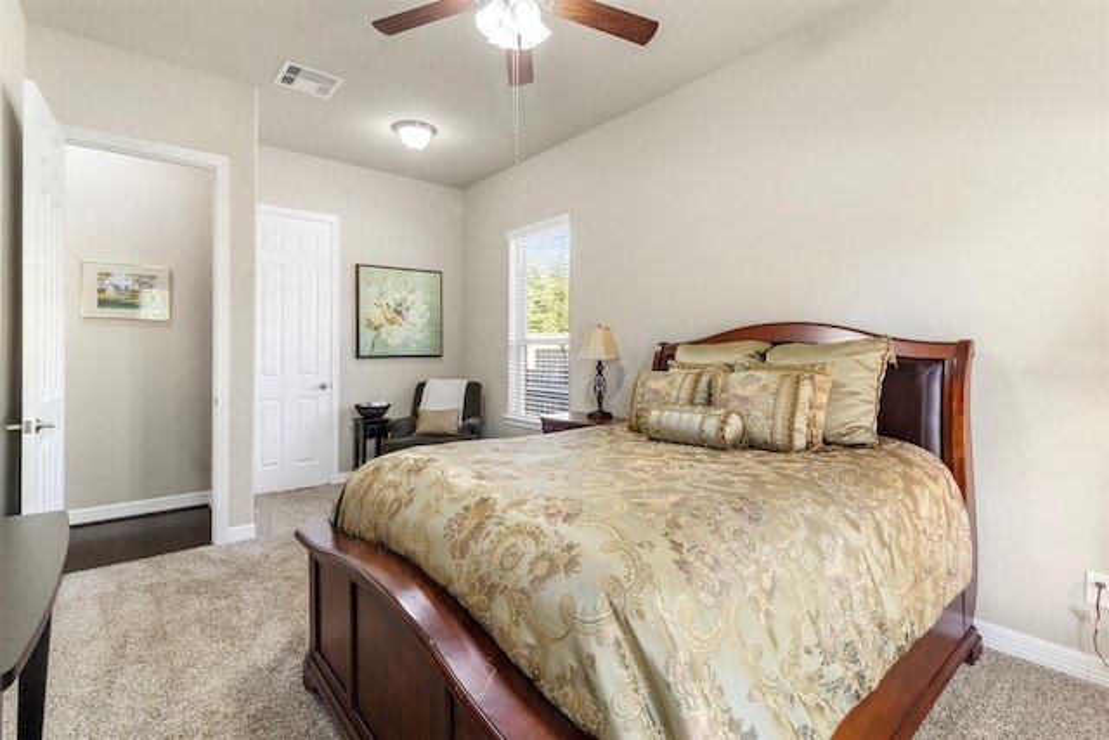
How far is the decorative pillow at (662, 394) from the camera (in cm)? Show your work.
Endpoints: (629, 401), (693, 401)
Real span ≈ 31.2 cm
Apparent span = 693 - 629 = 64 px
Focal length ≈ 540 px
Distance = focal length · real span / apparent span = 540 · 31.2 / 64 = 263.2 cm
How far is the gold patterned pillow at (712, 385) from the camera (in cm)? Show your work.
Endpoints: (668, 368), (734, 368)
Real span ≈ 31.1 cm
Apparent span = 734 - 668 = 66 px
Distance = focal length · real span / apparent span = 540 · 31.1 / 66 = 254.5 cm
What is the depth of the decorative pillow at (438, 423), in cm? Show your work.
Endpoints: (415, 421), (461, 422)
Real span ≈ 38.9 cm
Apparent span = √((461 - 415)² + (422 - 421)²) = 46 px
Distance = focal length · real span / apparent span = 540 · 38.9 / 46 = 456.7 cm
